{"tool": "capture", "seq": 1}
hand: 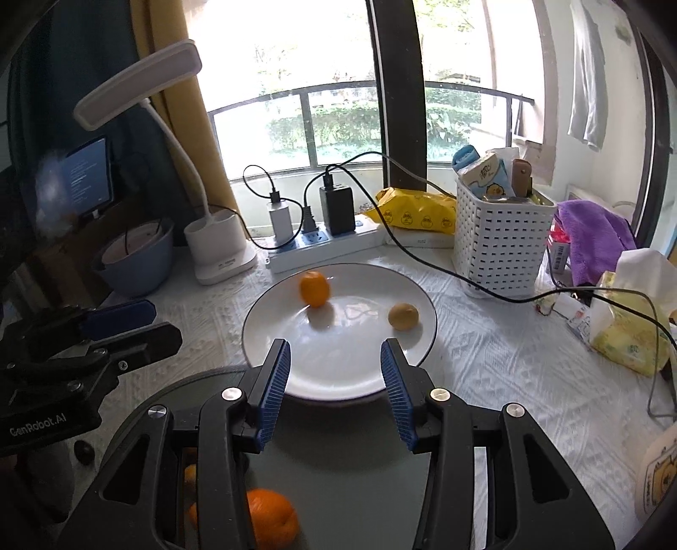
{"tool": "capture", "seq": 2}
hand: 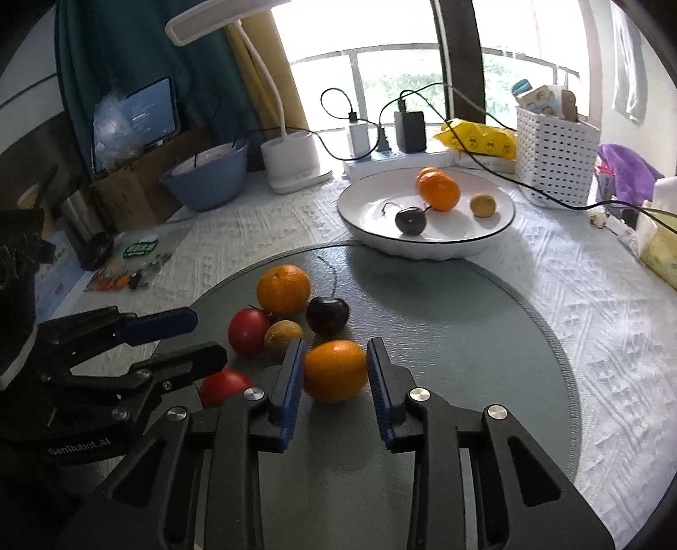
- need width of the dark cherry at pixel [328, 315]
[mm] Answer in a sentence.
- The physical width of the dark cherry at pixel [328, 315] comes out to 26 mm.
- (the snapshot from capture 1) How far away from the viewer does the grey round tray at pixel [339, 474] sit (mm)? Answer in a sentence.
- Measured from the camera, the grey round tray at pixel [339, 474] is 141 mm away.
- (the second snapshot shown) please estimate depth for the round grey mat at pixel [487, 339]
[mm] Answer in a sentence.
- The distance between the lens and the round grey mat at pixel [487, 339] is 141 mm.
